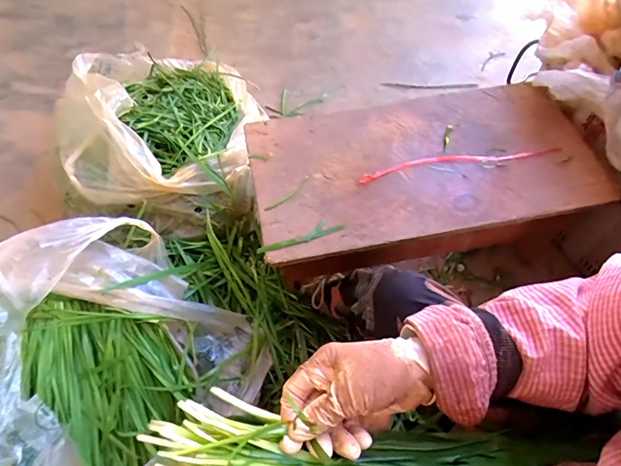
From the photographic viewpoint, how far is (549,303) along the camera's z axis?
13.04 inches

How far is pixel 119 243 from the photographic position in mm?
761

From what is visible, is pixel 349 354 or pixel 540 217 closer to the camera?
pixel 349 354

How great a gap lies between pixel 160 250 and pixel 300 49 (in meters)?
0.871

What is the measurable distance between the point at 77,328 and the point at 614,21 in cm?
103.7

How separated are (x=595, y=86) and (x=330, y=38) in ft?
2.840

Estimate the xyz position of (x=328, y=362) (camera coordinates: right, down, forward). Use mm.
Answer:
(14, 100, 309)

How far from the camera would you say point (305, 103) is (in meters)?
1.118

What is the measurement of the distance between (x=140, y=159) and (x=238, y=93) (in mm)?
347

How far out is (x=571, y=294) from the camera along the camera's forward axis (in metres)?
0.336

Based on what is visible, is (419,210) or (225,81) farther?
(225,81)

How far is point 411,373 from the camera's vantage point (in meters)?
0.285

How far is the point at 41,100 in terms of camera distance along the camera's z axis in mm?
1122

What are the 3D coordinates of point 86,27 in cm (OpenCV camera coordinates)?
(-69.4, -63.6, 123.5)

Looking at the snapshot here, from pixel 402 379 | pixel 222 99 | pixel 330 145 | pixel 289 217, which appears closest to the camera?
pixel 402 379

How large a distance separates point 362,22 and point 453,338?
1.282 metres

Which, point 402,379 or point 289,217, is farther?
point 289,217

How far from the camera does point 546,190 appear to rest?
2.100ft

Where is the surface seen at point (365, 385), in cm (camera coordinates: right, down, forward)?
(3.9, 10.8, 28.2)

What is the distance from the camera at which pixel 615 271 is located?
0.998 feet

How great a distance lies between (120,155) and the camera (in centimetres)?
67.7

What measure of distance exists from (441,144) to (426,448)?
515mm

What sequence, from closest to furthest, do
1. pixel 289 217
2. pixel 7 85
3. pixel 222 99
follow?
pixel 289 217, pixel 222 99, pixel 7 85
